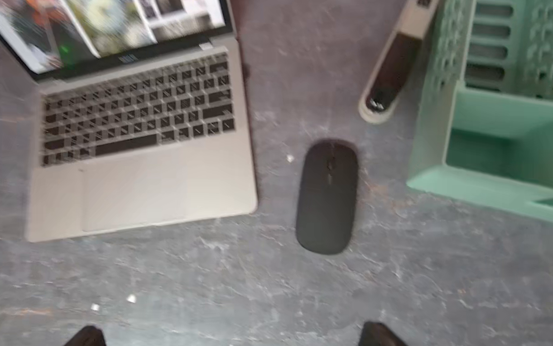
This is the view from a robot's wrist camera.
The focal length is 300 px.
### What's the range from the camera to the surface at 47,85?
0.398 metres

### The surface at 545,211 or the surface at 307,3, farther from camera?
The surface at 307,3

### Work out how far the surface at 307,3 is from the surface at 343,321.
0.353 metres

